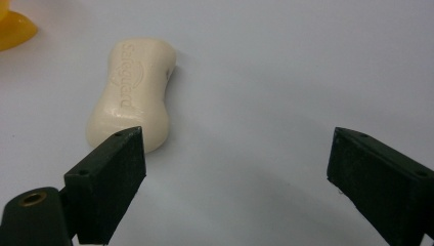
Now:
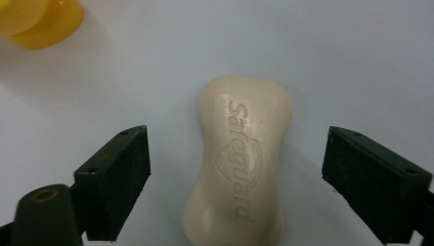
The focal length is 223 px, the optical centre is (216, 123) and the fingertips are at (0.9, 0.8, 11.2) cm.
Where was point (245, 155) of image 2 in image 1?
[130, 71]
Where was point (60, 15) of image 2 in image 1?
[18, 29]
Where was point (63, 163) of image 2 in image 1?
out of view
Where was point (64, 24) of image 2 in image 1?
[21, 34]
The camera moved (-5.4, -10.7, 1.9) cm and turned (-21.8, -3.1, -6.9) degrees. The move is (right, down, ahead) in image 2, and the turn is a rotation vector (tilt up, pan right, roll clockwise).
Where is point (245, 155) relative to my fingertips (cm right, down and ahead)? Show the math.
Match in image 1: (130, 71)
Lens distortion: small
Without the rotation = (130, 71) rotated by (21.8, 3.1, 6.9) degrees = (142, -42)
Disparity in y = -42 − 155 = -197 px
Pixels from centre = -42 − 123 = -165 px
Depth = (focal length × move down − pixels from centre × move ahead) / disparity = (223 × (-10.7) − (-165) × 1.9) / (-197) = (-2386.1 − (-313.5)) / (-197) = -2072.6 / (-197) = 10.5 cm
Right of the camera = (x − centre x) × depth / focal length = (245 − 216) × 10.5 / 223 = 1.4 cm
Down from the camera = (y − centre y) × depth / focal length = (155 − 123) × 10.5 / 223 = 1.5 cm
From the fingertips = (right, down, depth) − fingertips = (1.4, 1.5, 10.5) − (0.9, 0.8, 11.2) = (0.5, 0.7, -0.7) cm
Between the fingers? yes
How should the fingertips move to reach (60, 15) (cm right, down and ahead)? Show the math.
Match in image 1: (18, 29)
Lens distortion: small
Without the rotation = (18, 29) rotated by (21.8, 3.1, 6.9) degrees = (3, -120)
Disparity in y = -120 − 15 = -135 px
Pixels from centre = -120 − 123 = -243 px
Depth = (focal length × move down − pixels from centre × move ahead) / disparity = (223 × (-10.7) − (-243) × 1.9) / (-135) = (-2386.1 − (-461.7)) / (-135) = -1924.4 / (-135) = 14.3 cm
Right of the camera = (x − centre x) × depth / focal length = (60 − 216) × 14.3 / 223 = -10.0 cm
Down from the camera = (y − centre y) × depth / focal length = (15 − 123) × 14.3 / 223 = -6.9 cm
From the fingertips = (right, down, depth) − fingertips = (-10.0, -6.9, 14.3) − (0.9, 0.8, 11.2) = (-10.9, -7.7, 3.1) cm
Between the fingers? no
